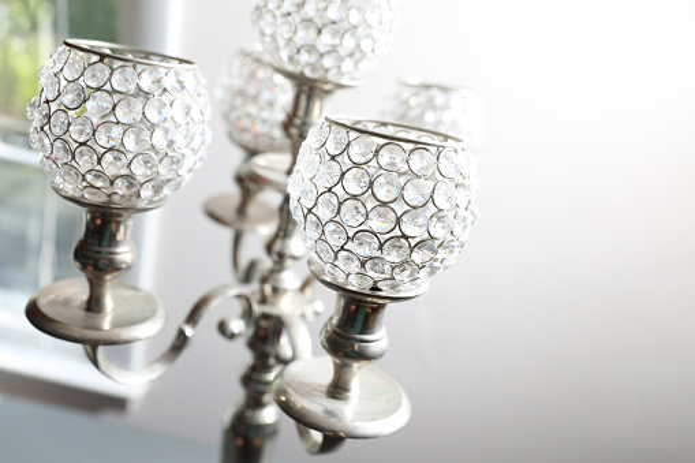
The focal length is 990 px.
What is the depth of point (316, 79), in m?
0.695
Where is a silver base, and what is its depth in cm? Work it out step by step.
Location: (336, 413)
Edge pixels: (273, 385), (410, 414)
Apparent size = sqrt((410 - 273)**2 + (414 - 385)**2) = 140 px
True size ~ 9.1 cm
Distance = focal length * true size / apparent size = 990 * 9.1 / 140 = 64.3 cm
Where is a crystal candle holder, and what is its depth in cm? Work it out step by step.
Location: (369, 261)
Edge pixels: (331, 447), (399, 124)
Apparent size = sqrt((399 - 331)**2 + (447 - 124)**2) = 330 px
True size ~ 19.6 cm
Distance = focal length * true size / apparent size = 990 * 19.6 / 330 = 58.8 cm
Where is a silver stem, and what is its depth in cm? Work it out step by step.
Location: (352, 342)
Edge pixels: (340, 399), (363, 299)
Apparent size = sqrt((363 - 340)**2 + (399 - 299)**2) = 103 px
True size ~ 6.6 cm
Distance = focal length * true size / apparent size = 990 * 6.6 / 103 = 63.4 cm
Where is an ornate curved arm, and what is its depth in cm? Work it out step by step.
Location: (179, 339)
Edge pixels: (105, 374), (253, 299)
Apparent size = sqrt((253 - 105)**2 + (374 - 299)**2) = 166 px
True size ~ 12.4 cm
Distance = focal length * true size / apparent size = 990 * 12.4 / 166 = 74.0 cm
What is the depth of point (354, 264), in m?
0.593
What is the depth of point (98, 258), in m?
0.672
